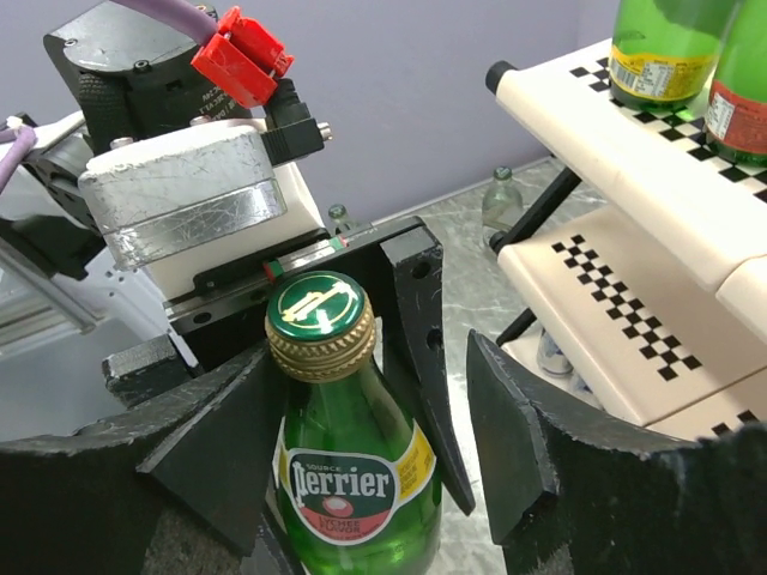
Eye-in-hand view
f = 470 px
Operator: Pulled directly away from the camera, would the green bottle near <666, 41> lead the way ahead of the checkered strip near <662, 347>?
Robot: no
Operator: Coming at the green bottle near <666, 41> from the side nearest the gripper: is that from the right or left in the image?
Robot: left
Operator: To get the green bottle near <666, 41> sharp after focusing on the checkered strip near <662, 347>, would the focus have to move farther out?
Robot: no
